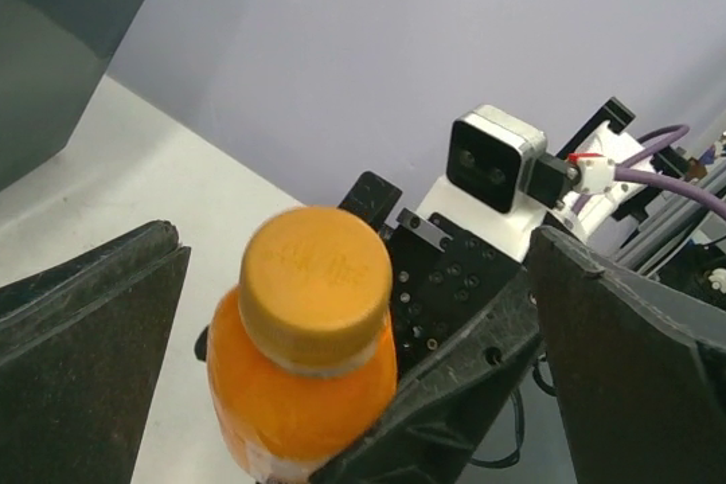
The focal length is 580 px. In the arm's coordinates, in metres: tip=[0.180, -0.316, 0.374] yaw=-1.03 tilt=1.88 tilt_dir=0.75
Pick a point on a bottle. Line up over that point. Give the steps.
Bottle: at (301, 342)
Where the gripper would land: (338, 251)
Offset right in the image ~ 0.000 m
Offset up in the image ~ -0.019 m
Image right, in the arm's axes = (cos(yaw), sin(yaw)) = (cos(-1.03), sin(-1.03)) = (0.515, -0.857)
Image up, in the arm's axes = (-sin(yaw), cos(yaw)) = (0.857, 0.515)
Move = offset right * image right + offset up * image up = 0.000 * (0.515, -0.857) + (-0.019) * (0.857, 0.515) = (-0.016, -0.010) m
New position = tip + move = (0.180, -0.316) + (-0.016, -0.010) = (0.164, -0.326) m
Length of the move = sqrt((-0.016)**2 + (-0.010)**2) = 0.019 m
Lined up before the move (within 0.02 m)? 0.019 < 0.02, so yes
